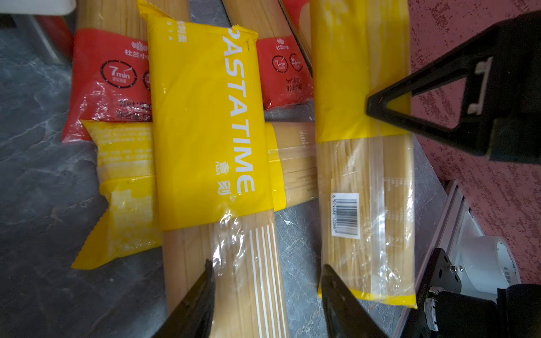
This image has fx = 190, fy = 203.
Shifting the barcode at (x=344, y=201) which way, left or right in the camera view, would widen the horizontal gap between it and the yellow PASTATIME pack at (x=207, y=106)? right
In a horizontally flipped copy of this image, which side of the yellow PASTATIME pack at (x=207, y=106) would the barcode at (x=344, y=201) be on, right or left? left
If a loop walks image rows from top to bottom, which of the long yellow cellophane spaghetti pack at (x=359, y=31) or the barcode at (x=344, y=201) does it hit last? the barcode
